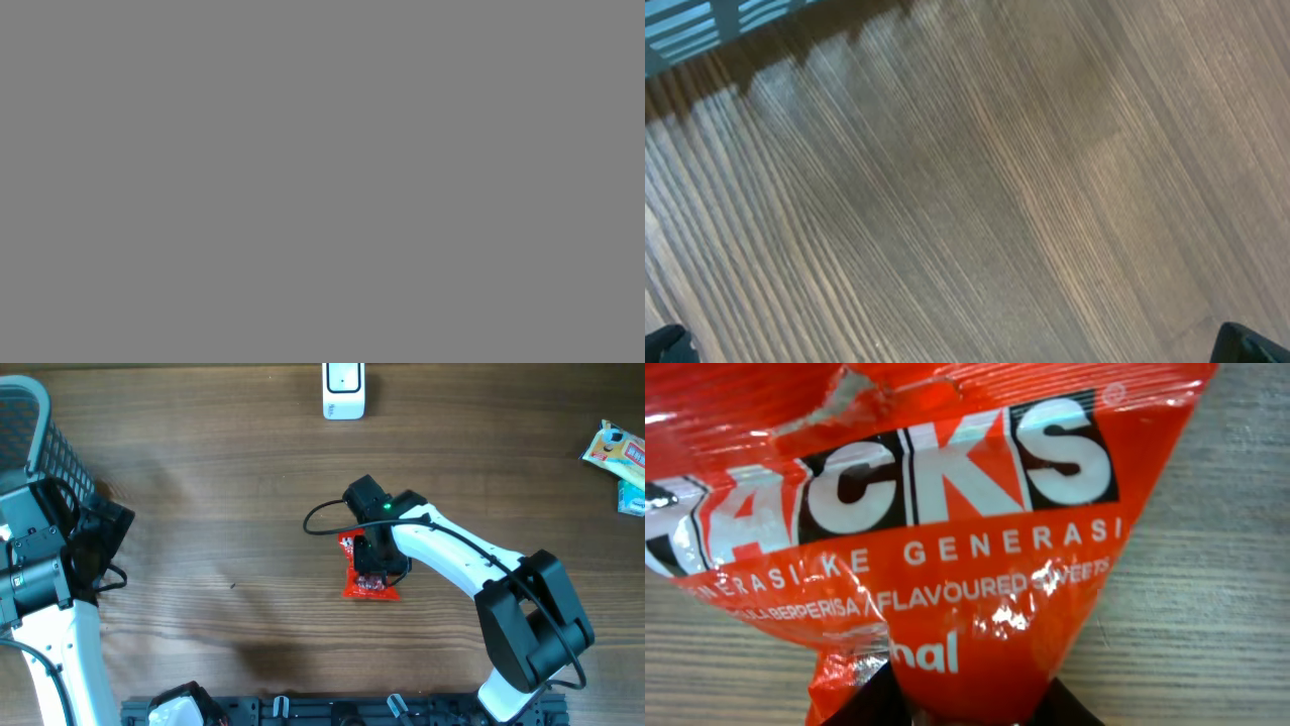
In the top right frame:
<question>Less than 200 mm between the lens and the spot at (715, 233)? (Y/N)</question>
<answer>N</answer>
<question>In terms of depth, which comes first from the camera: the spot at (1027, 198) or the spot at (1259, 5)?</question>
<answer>the spot at (1027, 198)</answer>
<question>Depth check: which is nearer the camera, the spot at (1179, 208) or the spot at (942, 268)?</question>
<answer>the spot at (942, 268)</answer>
